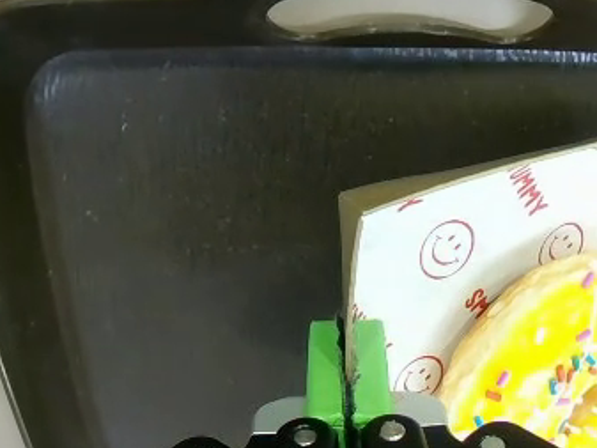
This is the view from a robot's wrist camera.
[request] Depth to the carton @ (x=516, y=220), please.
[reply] 16.4 centimeters
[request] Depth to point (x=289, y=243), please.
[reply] 22.5 centimeters
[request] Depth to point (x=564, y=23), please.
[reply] 18.6 centimeters
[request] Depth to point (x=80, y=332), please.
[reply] 23.8 centimeters
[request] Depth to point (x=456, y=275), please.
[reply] 16.5 centimeters
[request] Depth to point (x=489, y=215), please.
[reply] 16.1 centimeters
